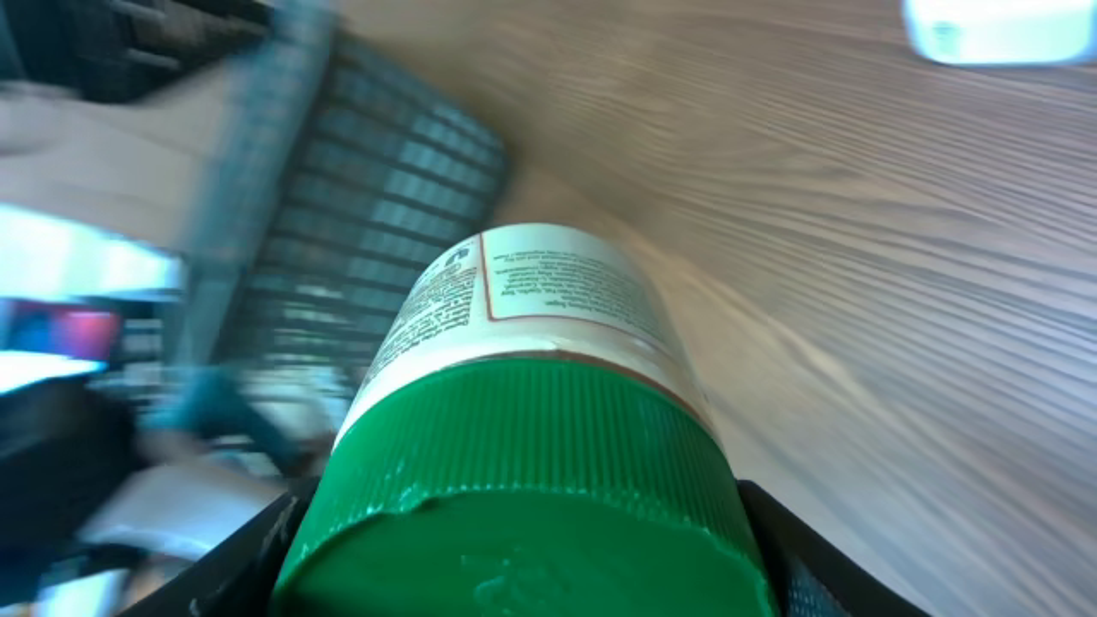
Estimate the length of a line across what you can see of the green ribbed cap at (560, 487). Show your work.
Physical size ≈ 5.6 cm
Edge pixels: (319, 487), (734, 487)
Apparent size = 734 - 319 = 415 px
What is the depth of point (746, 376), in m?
0.422
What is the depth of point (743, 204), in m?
0.457
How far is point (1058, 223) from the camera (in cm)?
30.9
